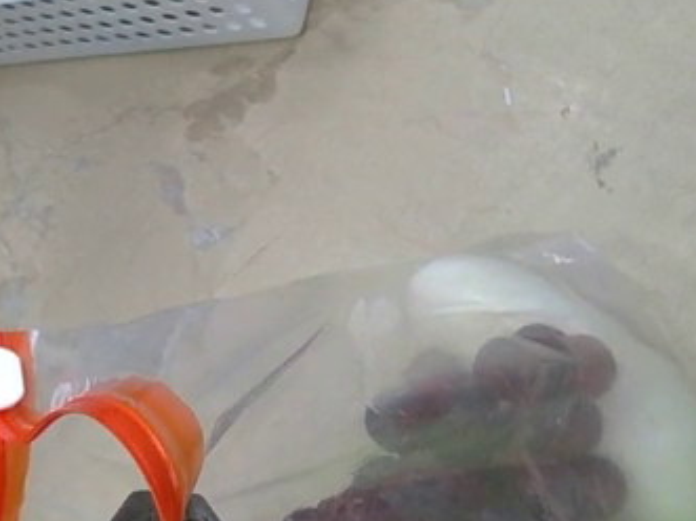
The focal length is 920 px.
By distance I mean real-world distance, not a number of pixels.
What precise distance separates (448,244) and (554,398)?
8.4cm

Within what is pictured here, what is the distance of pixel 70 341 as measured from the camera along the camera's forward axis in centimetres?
48.4

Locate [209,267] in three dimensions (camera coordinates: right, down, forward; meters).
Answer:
(-0.072, 0.004, 0.462)

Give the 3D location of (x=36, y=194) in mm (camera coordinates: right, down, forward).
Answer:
(-189, -40, 532)

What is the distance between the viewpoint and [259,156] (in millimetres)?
469

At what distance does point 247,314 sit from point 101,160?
0.477 ft

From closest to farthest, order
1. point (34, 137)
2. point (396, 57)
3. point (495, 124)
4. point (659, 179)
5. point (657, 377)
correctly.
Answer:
point (657, 377)
point (659, 179)
point (495, 124)
point (396, 57)
point (34, 137)

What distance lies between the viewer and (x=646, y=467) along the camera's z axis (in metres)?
0.333

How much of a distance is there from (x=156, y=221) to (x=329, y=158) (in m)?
0.103

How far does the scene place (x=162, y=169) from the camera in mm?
494

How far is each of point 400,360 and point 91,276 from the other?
190 millimetres

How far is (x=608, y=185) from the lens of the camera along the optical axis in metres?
0.392

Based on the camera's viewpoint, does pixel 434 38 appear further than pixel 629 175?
Yes

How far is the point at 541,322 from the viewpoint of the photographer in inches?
14.96

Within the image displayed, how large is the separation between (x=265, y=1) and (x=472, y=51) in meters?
0.102

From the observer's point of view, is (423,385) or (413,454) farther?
(423,385)

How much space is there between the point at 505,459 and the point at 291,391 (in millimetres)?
109

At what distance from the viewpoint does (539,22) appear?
0.427m

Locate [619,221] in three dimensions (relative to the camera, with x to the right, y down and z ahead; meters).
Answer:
(0.104, -0.015, 0.386)

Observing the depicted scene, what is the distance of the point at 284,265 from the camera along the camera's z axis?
0.444m

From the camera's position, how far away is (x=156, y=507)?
4.87 inches

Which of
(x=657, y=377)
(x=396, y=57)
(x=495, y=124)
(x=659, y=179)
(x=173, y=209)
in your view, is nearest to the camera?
(x=657, y=377)

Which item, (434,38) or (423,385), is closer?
(423,385)
